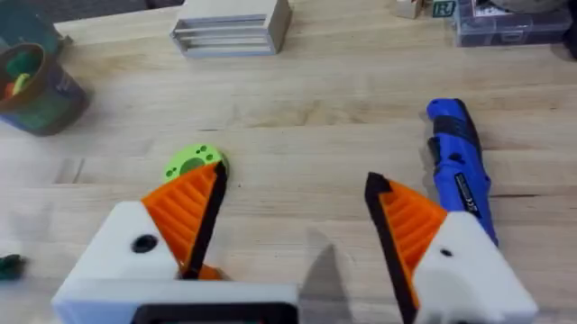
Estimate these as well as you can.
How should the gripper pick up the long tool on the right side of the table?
It should close its fingers across the narrow width of the tool's body, near the middle, and lift it steadily.
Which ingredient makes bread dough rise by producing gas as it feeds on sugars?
Yeast makes bread dough rise.
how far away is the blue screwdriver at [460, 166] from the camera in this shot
35.0 cm
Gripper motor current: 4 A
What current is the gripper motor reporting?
The gripper motor is reporting 4 A.
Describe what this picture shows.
A gripper with two orange-ribbed fingers hovers over a light wooden tabletop holding a blue handheld tool, a round green object, a cup-like container and a few other items near the edges.
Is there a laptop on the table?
No, there is no laptop in view.
